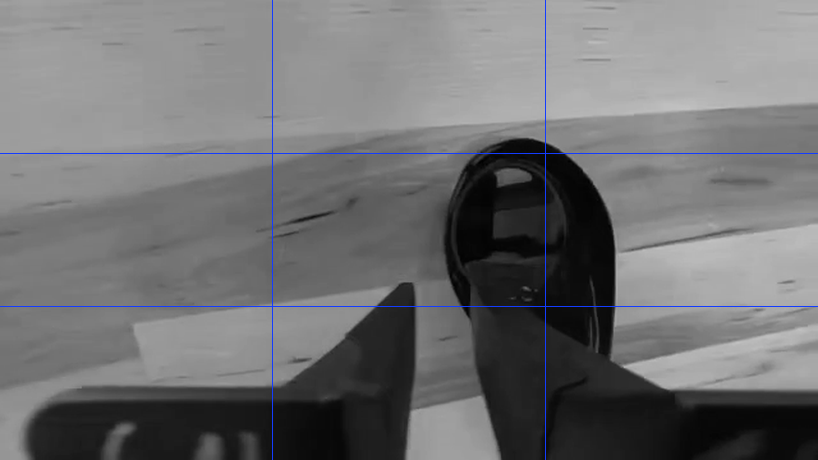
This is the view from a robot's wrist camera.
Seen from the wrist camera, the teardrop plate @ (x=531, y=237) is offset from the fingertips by 1.0 inches to the right.
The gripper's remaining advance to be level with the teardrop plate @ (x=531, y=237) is 0.7 inches.
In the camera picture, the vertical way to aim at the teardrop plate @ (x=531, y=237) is up.
